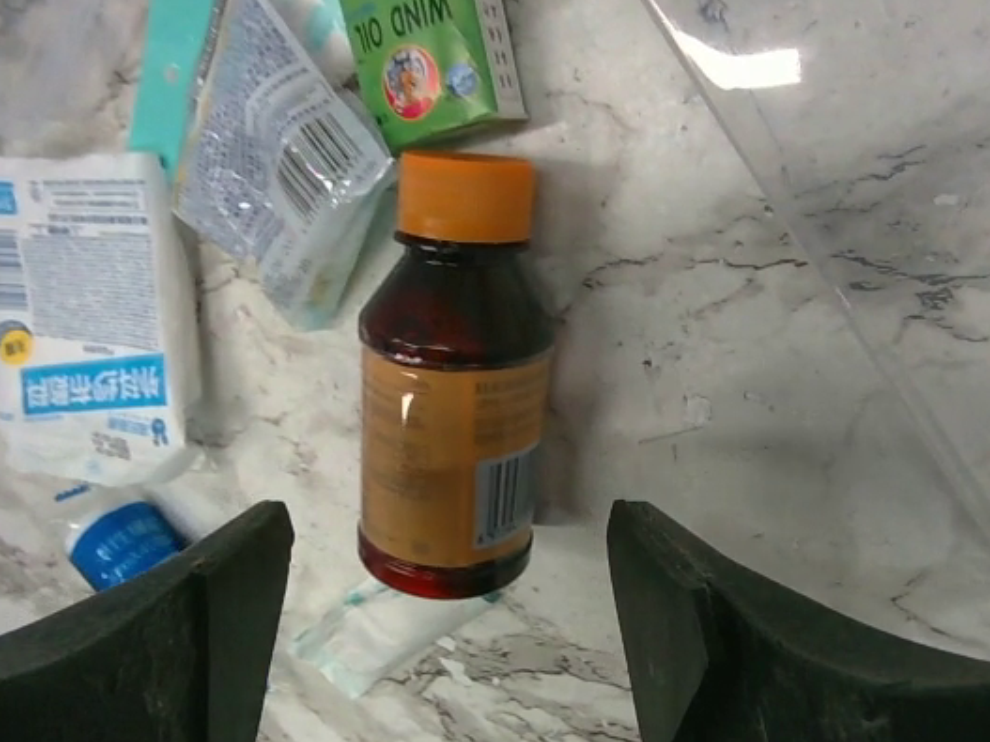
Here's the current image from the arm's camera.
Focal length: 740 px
To get to the orange cap at x=461, y=196, does the green box at x=431, y=44 need to travel up or down in the frame?
Down.

Is the 3 centimeters finger gap too small to fit the orange cap at x=461, y=196? Yes or no?
No.

